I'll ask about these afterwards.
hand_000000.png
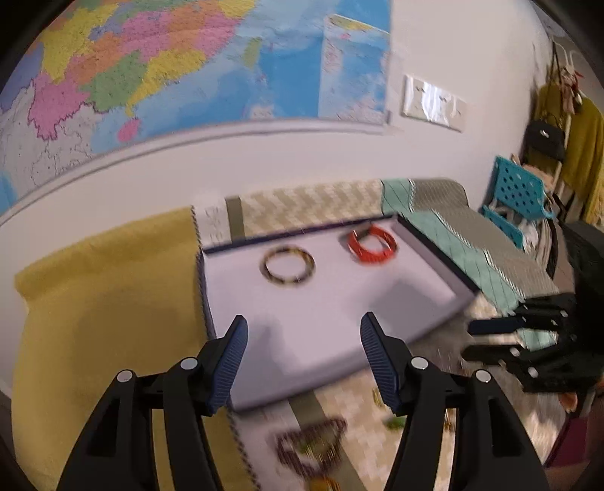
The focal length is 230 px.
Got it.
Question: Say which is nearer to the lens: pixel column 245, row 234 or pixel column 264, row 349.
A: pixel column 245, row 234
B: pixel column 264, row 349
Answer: B

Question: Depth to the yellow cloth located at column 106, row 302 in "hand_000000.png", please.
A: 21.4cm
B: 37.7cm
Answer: A

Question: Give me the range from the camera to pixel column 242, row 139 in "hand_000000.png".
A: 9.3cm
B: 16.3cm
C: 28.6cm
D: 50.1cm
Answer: C

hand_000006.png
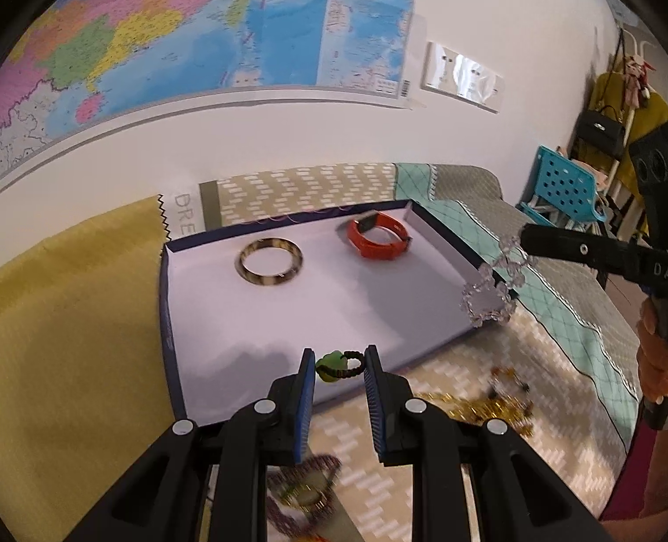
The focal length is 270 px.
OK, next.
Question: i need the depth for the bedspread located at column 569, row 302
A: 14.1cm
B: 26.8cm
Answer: B

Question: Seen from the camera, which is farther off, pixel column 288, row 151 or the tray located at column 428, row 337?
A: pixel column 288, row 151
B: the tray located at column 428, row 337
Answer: A

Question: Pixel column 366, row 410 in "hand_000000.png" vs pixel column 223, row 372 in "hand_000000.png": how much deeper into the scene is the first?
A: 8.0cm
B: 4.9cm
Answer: A

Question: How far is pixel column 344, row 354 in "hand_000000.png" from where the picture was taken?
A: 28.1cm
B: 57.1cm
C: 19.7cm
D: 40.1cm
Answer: C

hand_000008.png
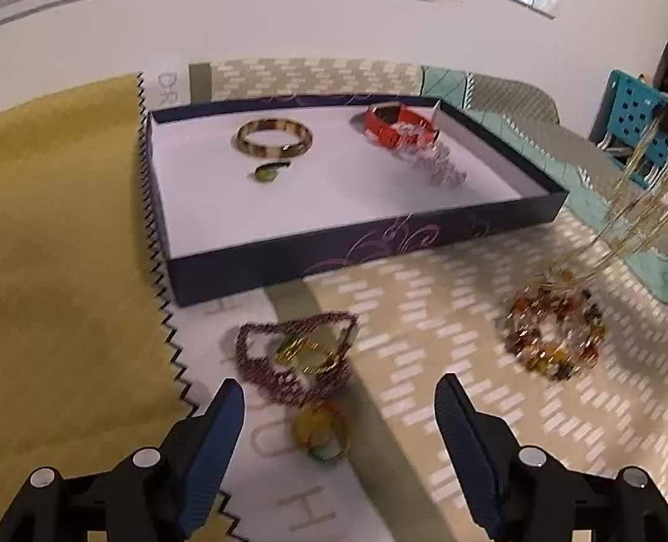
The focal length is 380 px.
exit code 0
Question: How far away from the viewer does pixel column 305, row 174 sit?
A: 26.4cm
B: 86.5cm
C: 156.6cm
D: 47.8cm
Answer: A

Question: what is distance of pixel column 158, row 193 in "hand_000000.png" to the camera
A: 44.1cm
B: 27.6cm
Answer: B

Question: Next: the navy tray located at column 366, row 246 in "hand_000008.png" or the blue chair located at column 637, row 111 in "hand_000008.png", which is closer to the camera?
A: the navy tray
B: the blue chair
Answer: A

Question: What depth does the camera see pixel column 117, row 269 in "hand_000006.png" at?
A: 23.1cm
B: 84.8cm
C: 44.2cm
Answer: A

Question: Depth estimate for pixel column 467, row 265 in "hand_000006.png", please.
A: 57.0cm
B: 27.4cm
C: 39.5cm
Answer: B

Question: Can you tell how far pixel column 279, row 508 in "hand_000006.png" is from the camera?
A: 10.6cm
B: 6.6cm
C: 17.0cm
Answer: A

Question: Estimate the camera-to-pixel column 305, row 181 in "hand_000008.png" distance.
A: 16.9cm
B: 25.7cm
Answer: B

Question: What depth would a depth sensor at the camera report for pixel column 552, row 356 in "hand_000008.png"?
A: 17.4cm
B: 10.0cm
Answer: A

